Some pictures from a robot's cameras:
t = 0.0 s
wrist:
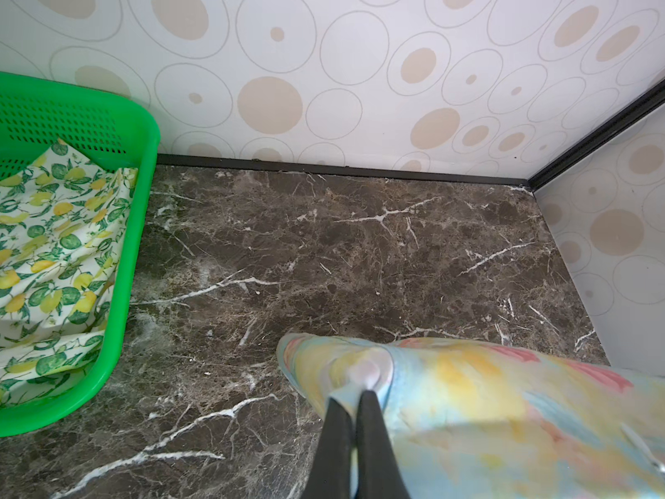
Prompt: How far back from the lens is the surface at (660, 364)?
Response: 555 millimetres

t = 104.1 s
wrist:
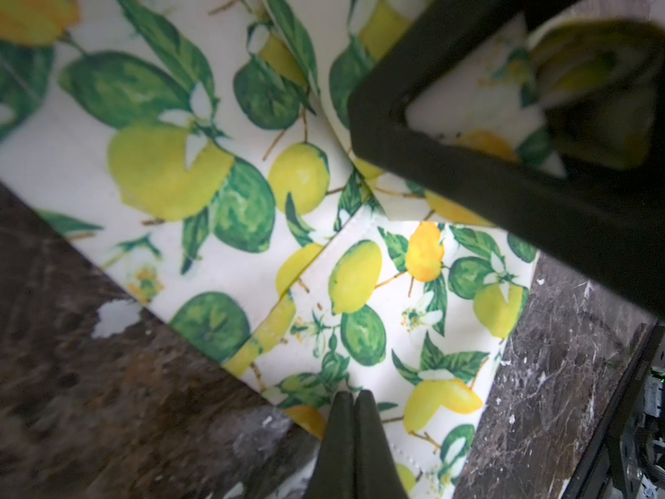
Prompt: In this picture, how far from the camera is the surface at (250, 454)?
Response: 86 millimetres

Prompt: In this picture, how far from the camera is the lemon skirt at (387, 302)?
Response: 105 millimetres

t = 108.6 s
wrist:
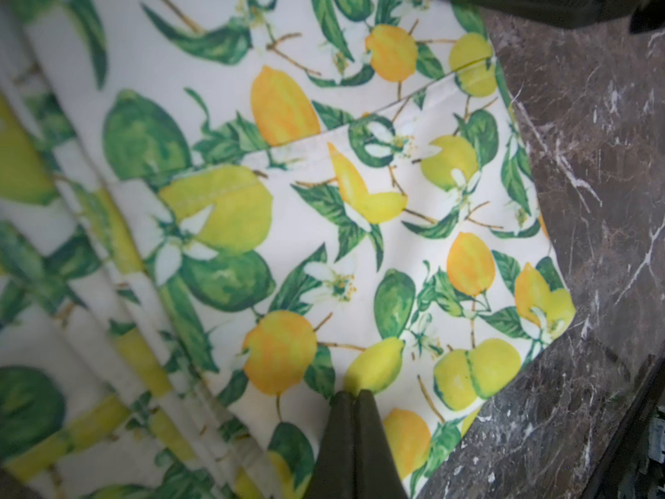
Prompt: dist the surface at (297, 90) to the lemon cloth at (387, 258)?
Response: 57 millimetres

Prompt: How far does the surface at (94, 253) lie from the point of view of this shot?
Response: 67 millimetres

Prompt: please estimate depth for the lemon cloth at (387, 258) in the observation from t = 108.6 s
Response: 98 millimetres

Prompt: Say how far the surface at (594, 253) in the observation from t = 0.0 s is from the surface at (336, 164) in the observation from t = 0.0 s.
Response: 687 millimetres

